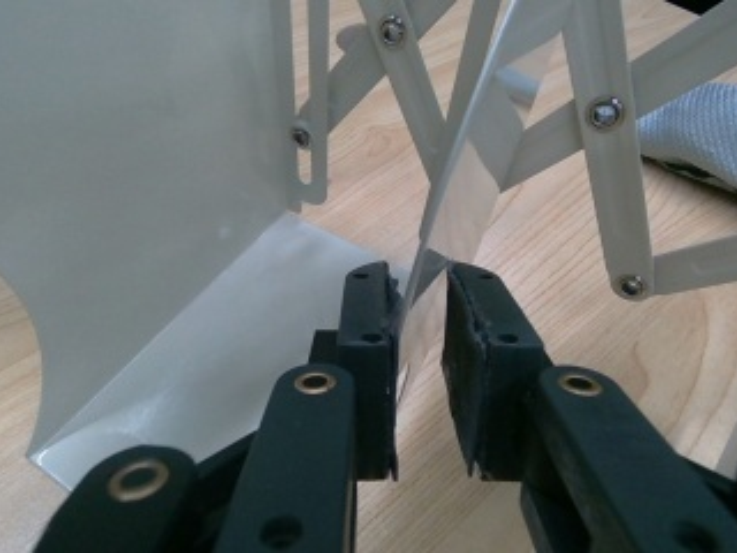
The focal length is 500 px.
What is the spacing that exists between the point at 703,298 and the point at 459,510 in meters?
0.149

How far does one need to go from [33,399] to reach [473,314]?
0.162 metres

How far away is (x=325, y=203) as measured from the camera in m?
0.239

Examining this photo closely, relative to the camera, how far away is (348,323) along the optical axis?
0.084m

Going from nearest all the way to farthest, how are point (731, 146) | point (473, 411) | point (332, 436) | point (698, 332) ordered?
point (332, 436), point (473, 411), point (698, 332), point (731, 146)

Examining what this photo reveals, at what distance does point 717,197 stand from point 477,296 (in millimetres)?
243

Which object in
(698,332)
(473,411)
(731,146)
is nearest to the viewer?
(473,411)

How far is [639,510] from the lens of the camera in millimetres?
48

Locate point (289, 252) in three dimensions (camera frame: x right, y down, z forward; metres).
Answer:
(-0.035, -0.011, 0.220)

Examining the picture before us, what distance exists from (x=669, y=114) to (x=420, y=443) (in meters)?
0.217

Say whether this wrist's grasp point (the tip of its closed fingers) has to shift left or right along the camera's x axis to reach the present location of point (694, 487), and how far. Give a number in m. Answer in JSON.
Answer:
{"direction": "right", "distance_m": 0.023}

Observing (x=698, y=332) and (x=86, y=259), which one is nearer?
(x=86, y=259)

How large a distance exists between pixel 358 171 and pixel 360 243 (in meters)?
0.049

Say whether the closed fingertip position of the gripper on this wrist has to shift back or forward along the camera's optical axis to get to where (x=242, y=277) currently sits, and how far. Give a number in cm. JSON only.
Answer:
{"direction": "forward", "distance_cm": 9.7}

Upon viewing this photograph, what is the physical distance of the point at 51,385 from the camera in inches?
6.20

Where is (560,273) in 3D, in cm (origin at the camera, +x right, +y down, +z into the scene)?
(8.6, -0.2, 22.4)

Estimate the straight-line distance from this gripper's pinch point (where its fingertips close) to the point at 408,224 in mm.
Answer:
126

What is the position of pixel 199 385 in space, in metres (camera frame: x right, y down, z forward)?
(-0.061, 0.039, 0.180)

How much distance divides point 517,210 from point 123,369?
18.7cm

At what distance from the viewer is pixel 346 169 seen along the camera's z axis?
0.840 ft

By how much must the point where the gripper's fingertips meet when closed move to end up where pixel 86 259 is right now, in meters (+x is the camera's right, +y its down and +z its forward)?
(-0.093, -0.013, 0.034)

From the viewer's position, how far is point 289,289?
209 millimetres

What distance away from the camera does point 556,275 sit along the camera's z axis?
223 mm

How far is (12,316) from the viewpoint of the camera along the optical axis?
191 millimetres

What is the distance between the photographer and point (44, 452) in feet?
0.530

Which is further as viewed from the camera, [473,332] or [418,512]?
[418,512]

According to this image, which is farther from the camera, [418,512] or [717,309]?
[717,309]
